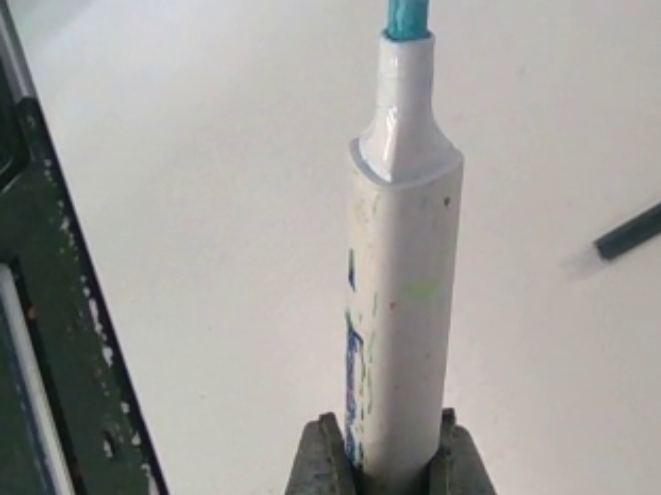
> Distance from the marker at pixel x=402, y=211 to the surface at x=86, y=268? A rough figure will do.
41 centimetres
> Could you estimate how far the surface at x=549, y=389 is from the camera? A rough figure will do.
32 centimetres
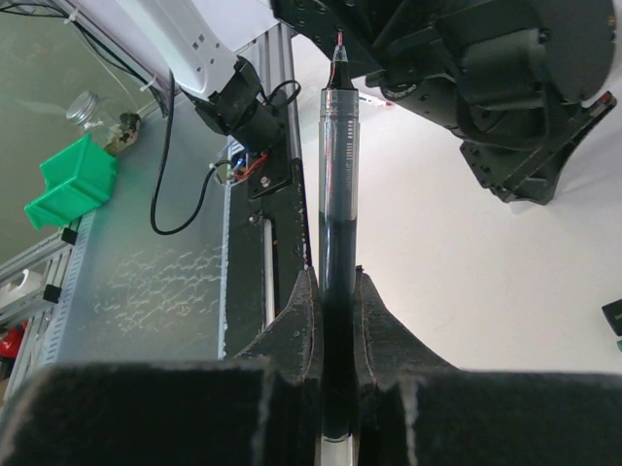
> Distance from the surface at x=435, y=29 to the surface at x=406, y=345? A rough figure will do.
17 centimetres
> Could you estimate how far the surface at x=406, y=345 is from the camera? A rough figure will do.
8 centimetres
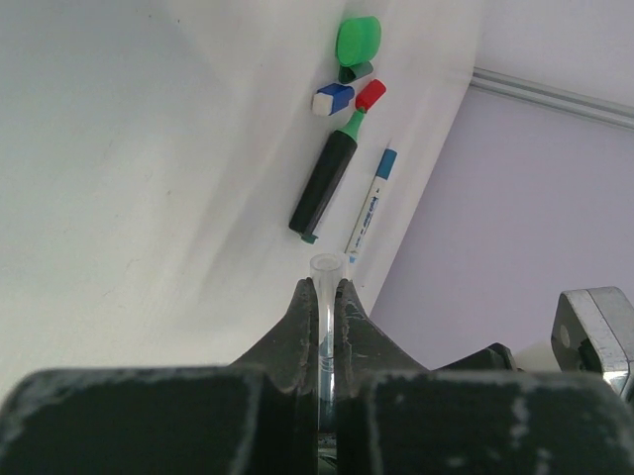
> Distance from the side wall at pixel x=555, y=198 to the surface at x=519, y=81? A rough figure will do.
23 centimetres
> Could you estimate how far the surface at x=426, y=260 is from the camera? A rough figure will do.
79 centimetres
